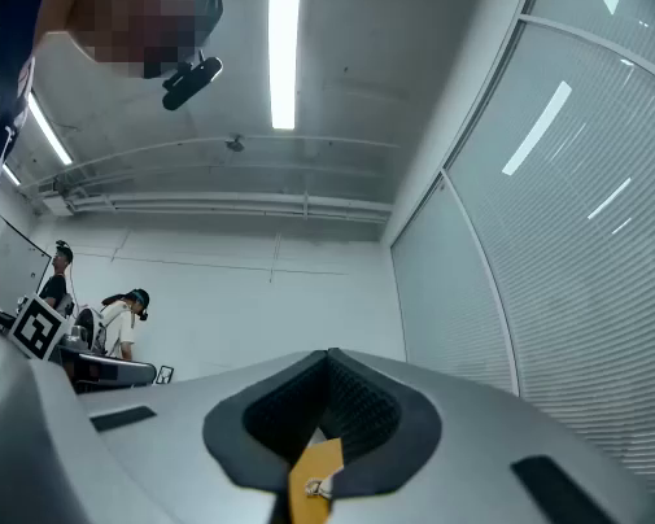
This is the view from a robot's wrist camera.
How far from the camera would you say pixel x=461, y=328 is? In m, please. I'd say 1.038 metres.
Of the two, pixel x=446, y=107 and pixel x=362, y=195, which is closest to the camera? That's pixel x=446, y=107.
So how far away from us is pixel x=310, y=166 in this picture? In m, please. Close to 2.353 metres.
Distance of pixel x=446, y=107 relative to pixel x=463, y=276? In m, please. About 1.235 metres.
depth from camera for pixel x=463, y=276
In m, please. 1.058 metres or so.
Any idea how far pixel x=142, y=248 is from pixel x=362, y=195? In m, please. approx 3.307 metres
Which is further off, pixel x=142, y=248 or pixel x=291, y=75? Pixel x=142, y=248.
